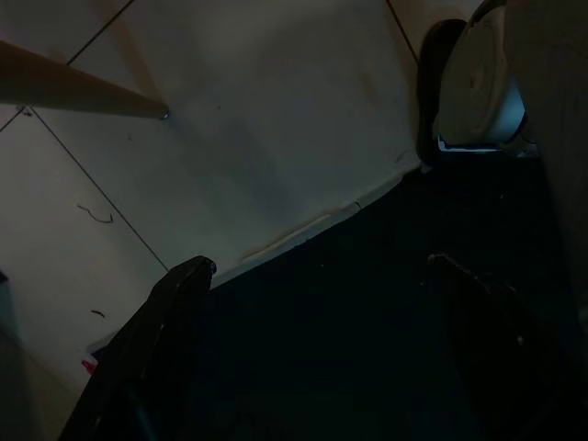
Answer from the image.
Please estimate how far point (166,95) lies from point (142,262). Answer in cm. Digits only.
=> 29.2
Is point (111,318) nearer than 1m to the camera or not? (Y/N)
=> Y
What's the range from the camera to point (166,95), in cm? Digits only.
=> 56.0
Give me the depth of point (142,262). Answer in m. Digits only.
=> 0.662
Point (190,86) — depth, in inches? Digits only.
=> 21.8
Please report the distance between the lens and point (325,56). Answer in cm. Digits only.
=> 53.1
